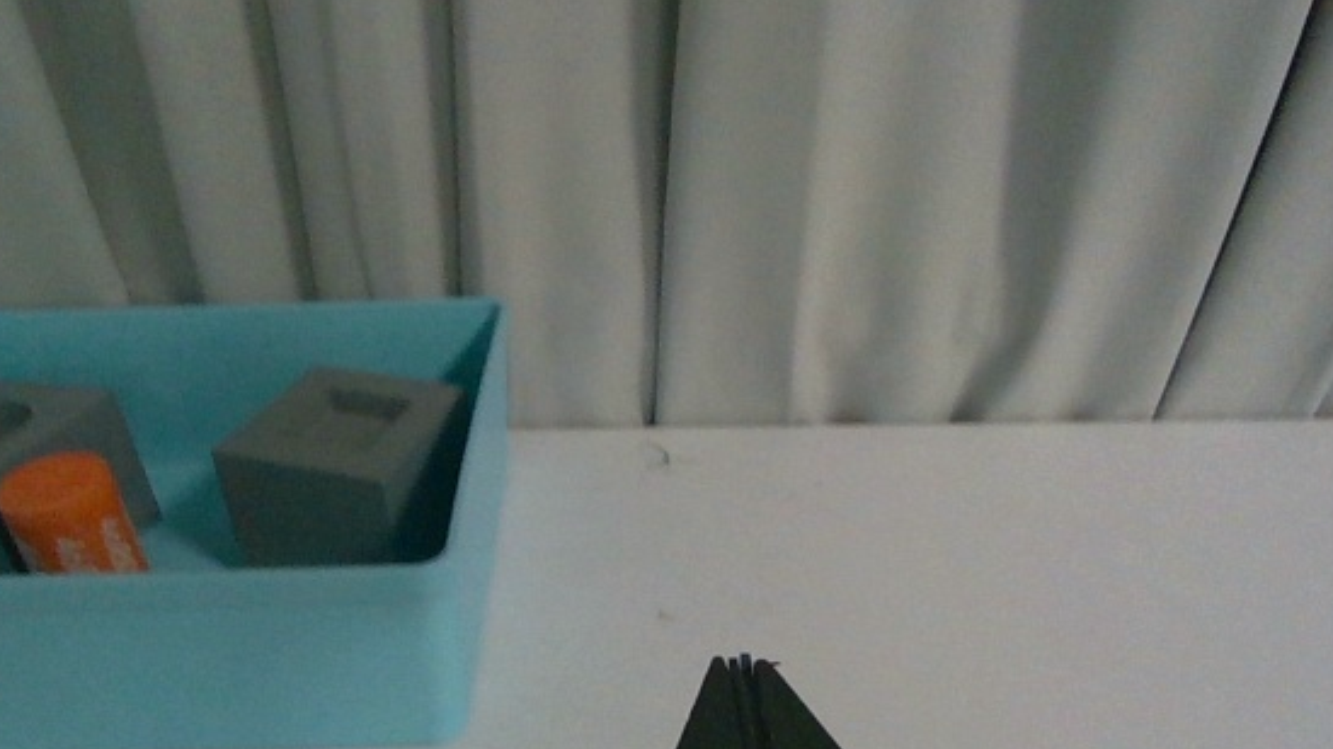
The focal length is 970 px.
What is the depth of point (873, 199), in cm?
54.3
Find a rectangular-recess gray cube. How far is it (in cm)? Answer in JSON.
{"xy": [318, 476], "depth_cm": 42.7}
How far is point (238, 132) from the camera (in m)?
0.50
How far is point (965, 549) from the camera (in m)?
0.52
